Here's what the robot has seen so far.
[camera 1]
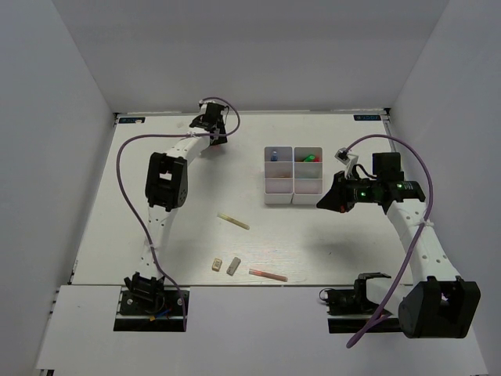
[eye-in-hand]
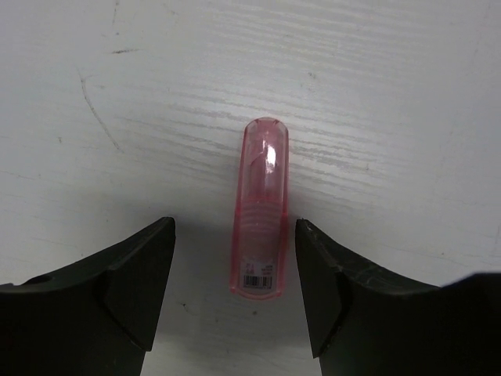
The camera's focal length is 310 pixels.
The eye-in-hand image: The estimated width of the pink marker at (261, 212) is 0.025 m.
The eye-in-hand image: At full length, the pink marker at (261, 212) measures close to 0.084 m.
